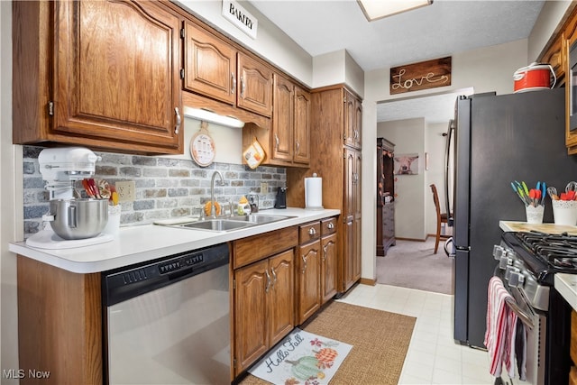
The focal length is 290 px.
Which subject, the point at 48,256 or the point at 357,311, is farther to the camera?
the point at 357,311

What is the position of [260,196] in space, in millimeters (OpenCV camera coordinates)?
(-280, 36, 2844)

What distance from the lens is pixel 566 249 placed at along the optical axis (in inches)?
44.8

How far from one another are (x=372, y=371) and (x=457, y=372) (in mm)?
539

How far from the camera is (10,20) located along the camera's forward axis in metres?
1.25

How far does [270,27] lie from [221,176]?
1.30 metres

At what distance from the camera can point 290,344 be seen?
6.86 ft

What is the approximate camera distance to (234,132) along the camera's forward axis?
2.51 metres

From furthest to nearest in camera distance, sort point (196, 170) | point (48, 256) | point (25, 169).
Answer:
1. point (196, 170)
2. point (25, 169)
3. point (48, 256)

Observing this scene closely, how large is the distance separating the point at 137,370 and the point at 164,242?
19.1 inches

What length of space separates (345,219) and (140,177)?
6.47ft

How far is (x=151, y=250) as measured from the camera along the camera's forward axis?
113 cm

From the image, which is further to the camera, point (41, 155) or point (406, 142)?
point (406, 142)

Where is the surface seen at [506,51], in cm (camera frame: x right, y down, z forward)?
(208, -134, 275)

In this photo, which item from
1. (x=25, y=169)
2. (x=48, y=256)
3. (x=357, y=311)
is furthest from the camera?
(x=357, y=311)

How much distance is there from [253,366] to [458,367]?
1331 millimetres

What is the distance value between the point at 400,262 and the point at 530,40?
308 centimetres

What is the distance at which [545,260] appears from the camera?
3.34 ft

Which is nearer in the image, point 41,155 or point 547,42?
point 41,155

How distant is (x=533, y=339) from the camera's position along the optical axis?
3.34ft

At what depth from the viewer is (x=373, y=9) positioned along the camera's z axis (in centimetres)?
197

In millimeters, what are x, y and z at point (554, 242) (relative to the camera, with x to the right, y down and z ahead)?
(1171, 218, 1269)

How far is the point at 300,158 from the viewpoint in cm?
291
